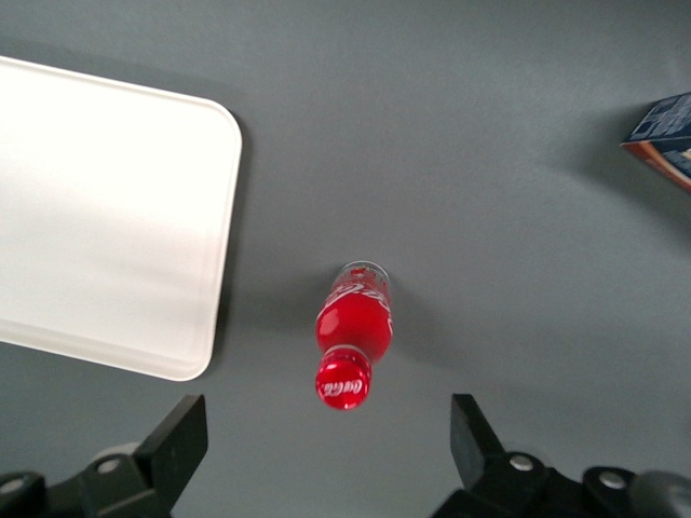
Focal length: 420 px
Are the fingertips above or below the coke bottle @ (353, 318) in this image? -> below
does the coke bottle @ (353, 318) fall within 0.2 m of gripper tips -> yep
